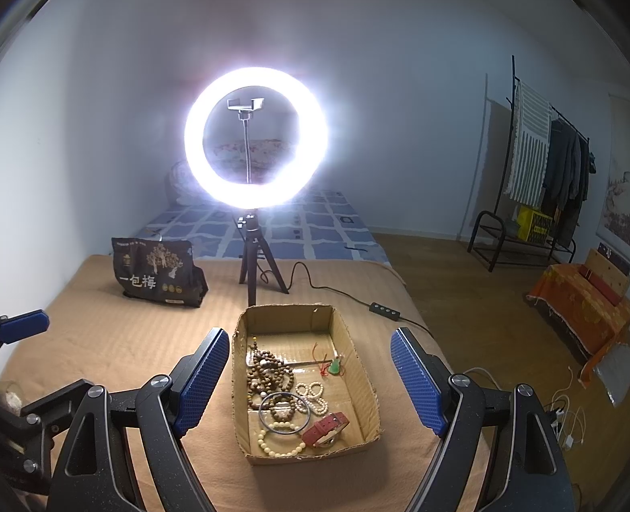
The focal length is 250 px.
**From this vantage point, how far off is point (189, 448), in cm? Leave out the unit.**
22.1

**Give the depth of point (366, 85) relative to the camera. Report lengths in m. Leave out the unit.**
1.347

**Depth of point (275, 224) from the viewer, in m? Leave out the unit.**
0.995

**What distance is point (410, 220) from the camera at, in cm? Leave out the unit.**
183.9

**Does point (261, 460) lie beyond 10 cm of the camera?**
Yes

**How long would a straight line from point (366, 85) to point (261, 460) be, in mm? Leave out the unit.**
1829

